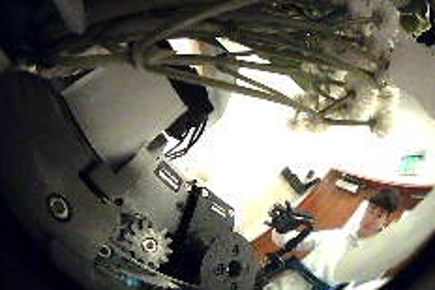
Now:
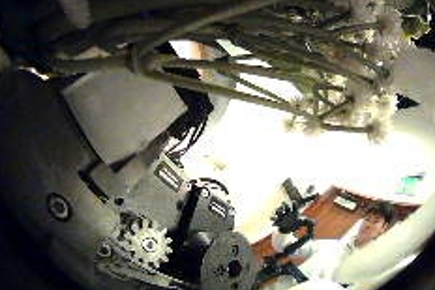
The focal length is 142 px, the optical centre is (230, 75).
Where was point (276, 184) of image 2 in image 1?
[275, 172]
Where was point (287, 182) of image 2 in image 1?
[286, 170]
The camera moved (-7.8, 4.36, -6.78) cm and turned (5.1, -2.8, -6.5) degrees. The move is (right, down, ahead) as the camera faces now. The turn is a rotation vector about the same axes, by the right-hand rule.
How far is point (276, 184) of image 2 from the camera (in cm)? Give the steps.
In image 1: (275, 172)
Lens distortion: too large to triangulate
Estimated depth: about 115.5 cm
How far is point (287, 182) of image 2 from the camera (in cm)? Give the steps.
In image 1: (286, 170)
Lens distortion: too large to triangulate
Estimated depth: about 115.9 cm
